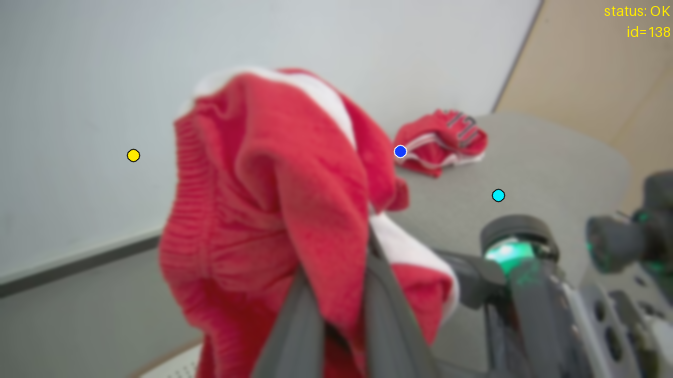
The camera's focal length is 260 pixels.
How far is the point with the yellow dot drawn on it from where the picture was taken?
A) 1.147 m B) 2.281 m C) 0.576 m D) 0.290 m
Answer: C
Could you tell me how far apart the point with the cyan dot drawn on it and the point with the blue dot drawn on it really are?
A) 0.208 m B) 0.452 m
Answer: A
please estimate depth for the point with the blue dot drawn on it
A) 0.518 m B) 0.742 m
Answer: A
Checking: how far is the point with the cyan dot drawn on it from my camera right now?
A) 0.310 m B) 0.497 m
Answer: B
